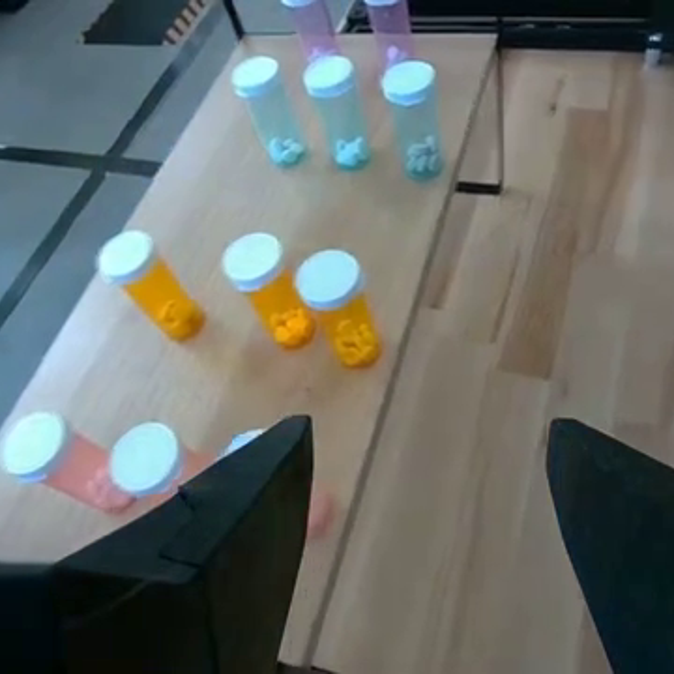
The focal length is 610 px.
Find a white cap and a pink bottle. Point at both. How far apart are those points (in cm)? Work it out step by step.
White cap: at (330, 279), depth ≈ 25.0 cm
Pink bottle: at (51, 457), depth ≈ 23.0 cm
Gap across the image ≈ 12.6 cm
Depth gap = 25.0 − 23.0 = 2.0 cm
Total distance = √(gap across the image² + depth gap²) = √(12.6² + 2.0²) = 12.8 cm
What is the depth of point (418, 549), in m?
0.391
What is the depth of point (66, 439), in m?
0.235
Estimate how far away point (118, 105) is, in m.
2.275
